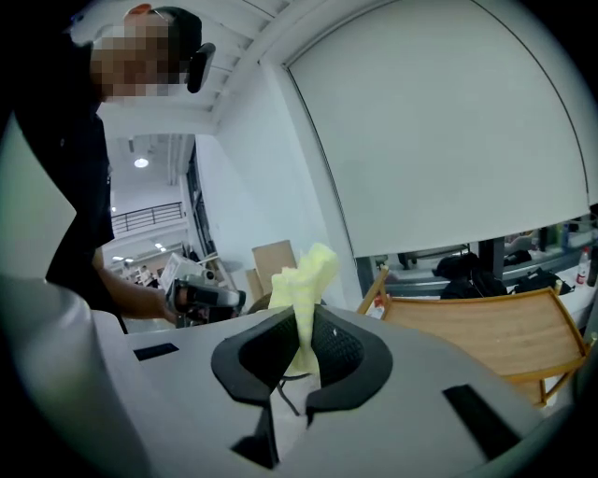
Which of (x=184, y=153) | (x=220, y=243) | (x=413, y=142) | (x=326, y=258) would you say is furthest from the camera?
(x=184, y=153)

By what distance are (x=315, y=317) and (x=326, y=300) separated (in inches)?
36.36

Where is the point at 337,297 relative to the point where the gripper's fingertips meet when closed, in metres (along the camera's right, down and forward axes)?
(0.222, 0.325, 0.741)

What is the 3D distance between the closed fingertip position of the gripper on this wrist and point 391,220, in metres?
0.819

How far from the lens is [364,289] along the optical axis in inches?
39.82

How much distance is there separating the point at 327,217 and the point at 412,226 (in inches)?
18.96

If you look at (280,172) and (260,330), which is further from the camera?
(280,172)

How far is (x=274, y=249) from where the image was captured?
1175 mm

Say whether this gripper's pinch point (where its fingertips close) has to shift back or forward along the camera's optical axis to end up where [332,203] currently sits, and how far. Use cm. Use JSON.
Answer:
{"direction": "forward", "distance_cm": 76.2}

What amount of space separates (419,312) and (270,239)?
1097 millimetres

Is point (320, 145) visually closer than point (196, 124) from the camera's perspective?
Yes

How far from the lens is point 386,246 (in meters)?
0.778

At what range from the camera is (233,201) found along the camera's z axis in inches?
59.95

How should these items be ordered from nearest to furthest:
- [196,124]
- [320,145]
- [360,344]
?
[360,344]
[320,145]
[196,124]

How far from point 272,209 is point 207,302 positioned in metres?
0.960

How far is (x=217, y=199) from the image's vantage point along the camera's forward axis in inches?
73.67

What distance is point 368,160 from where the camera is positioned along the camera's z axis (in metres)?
0.727

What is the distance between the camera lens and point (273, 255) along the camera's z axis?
1.198m

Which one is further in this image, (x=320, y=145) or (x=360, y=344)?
(x=320, y=145)

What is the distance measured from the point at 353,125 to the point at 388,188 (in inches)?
17.74

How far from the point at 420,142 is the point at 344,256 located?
0.787 m

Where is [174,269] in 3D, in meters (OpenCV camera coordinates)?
(-0.264, 0.064, 0.225)

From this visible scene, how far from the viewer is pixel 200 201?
12.377 feet

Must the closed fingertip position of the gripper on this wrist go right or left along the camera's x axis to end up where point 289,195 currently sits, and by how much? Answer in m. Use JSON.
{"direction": "left", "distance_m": 0.092}

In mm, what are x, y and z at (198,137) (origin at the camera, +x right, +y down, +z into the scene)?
(-2175, -2078, 2145)

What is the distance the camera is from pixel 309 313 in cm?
9.4

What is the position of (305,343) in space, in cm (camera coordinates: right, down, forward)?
(0.1, 8.1, 9.4)
